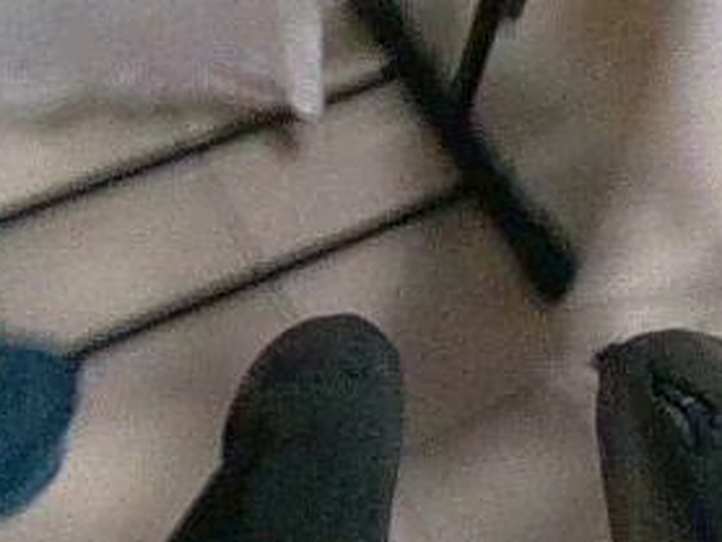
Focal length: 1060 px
* **depth reading for point (x=222, y=188):** 94 centimeters.
* **3D distance between point (x=146, y=281) and point (x=390, y=66):** 31 centimeters.
* **point (x=390, y=66) observed depth:** 101 centimeters.
* **Euclidean point (x=453, y=234)–point (x=222, y=188):** 21 centimeters.
* **point (x=489, y=281) z distance from camera:** 92 centimeters.
* **point (x=414, y=229) depth (from camera):** 94 centimeters.
* **point (x=146, y=281) distance from lens:** 89 centimeters.
* **point (x=183, y=229) camera range:** 92 centimeters.
